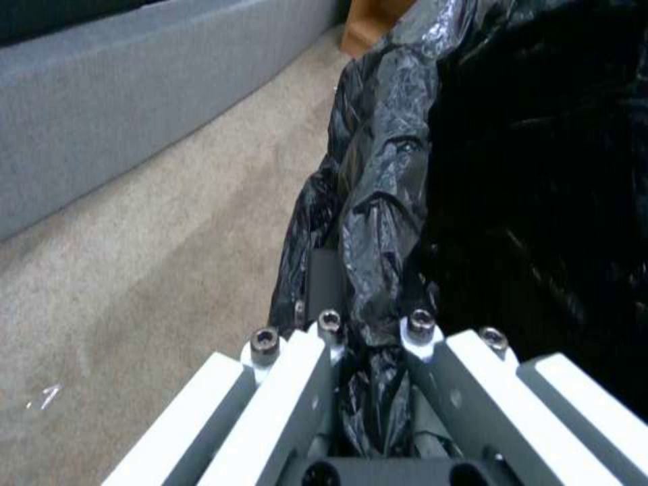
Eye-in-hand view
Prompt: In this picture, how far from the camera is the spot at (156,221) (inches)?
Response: around 20.4 in

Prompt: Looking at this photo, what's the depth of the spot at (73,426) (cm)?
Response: around 35.5 cm

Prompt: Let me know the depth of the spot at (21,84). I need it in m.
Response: around 0.358 m

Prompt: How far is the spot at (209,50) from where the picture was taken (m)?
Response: around 0.586 m

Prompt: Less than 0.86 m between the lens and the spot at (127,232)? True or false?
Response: true

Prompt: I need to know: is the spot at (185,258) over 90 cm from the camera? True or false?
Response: false

